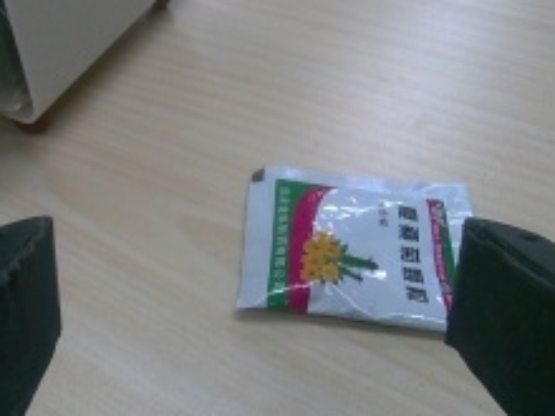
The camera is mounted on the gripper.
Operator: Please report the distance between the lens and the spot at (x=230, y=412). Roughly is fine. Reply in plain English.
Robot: Depth: 0.16 m.
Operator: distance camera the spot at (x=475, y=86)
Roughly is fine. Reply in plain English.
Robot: The spot at (x=475, y=86) sits about 0.28 m away.
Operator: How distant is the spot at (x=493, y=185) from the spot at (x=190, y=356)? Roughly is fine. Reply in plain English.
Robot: I'd say 0.14 m.
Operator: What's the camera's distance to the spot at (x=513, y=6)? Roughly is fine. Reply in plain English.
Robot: The camera is 0.34 m from the spot at (x=513, y=6).
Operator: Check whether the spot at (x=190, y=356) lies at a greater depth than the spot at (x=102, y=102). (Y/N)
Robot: N
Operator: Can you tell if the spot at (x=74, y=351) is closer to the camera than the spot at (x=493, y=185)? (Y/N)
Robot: Y
